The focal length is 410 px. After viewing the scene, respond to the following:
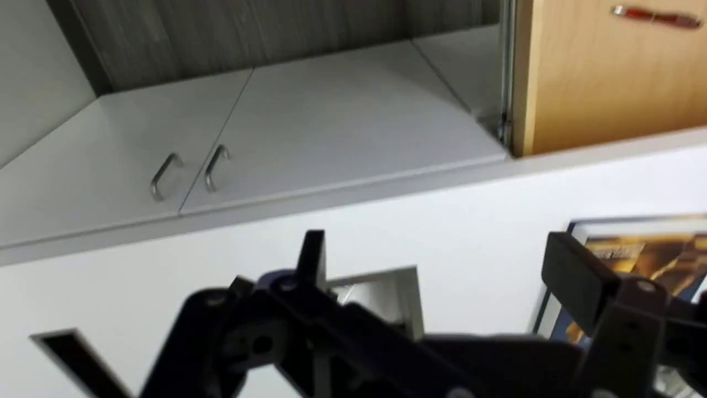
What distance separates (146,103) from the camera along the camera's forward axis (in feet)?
3.240

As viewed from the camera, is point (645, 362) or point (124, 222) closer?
point (645, 362)

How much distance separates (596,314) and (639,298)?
0.019 m

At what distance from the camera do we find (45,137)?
87.8 centimetres

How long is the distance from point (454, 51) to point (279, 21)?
509 millimetres

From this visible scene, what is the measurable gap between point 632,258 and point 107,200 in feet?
2.512

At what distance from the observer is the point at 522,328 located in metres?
0.662

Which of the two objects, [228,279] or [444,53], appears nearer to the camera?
[228,279]

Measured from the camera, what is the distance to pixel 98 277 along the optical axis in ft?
1.729

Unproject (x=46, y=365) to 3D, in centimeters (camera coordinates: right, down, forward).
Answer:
(-47.6, 25.2, 62.3)

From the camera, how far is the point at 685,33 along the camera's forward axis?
0.577 meters

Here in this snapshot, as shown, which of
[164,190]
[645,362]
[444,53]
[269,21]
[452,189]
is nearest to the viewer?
[645,362]

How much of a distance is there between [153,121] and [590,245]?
0.844 metres

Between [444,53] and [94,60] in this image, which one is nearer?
[444,53]

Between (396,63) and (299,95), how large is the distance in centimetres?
25.7

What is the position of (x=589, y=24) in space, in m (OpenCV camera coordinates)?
(0.322, -0.245, 0.562)

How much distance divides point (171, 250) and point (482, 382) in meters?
0.500

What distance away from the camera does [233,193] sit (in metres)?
0.559

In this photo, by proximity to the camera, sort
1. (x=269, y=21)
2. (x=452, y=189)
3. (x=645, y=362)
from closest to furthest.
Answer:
(x=645, y=362)
(x=452, y=189)
(x=269, y=21)

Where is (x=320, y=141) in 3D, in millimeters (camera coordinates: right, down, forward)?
(-59, -97, 661)

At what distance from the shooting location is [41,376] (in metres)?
0.638

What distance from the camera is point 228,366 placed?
10.0 cm

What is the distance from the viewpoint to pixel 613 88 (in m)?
0.599
